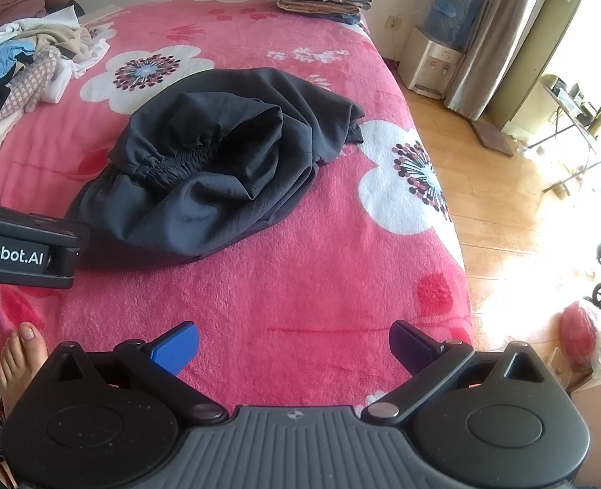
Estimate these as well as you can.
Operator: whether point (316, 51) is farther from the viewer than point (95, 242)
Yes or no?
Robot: yes
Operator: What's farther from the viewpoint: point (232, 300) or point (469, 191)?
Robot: point (469, 191)
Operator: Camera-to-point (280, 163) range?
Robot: 32.0 cm
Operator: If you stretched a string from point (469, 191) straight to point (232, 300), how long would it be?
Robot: 120.2 cm
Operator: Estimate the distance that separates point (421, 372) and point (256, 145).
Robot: 28.4 cm
